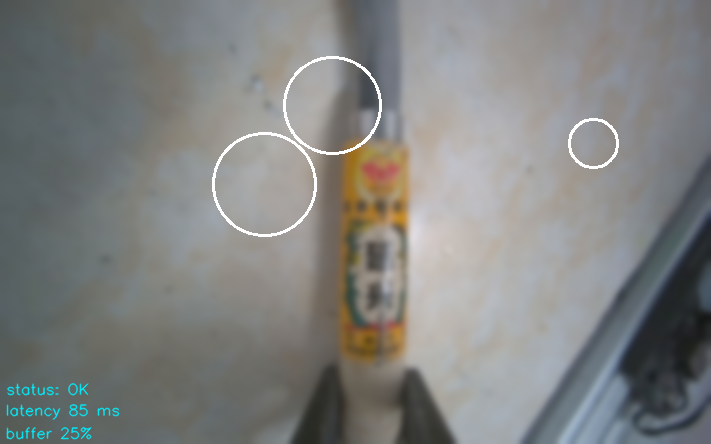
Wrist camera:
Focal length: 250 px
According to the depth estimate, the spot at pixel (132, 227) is 0.067 m from the camera.
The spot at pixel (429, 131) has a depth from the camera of 0.094 m.
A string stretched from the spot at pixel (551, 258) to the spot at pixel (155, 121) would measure 0.170 m.
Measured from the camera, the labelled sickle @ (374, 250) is 0.071 m away.
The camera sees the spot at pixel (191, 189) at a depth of 0.070 m.
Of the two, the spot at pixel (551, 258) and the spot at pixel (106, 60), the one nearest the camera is the spot at pixel (106, 60).
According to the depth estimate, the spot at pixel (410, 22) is 0.085 m from the camera.
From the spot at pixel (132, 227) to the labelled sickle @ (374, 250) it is 0.066 m.
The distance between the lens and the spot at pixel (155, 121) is 0.065 m.
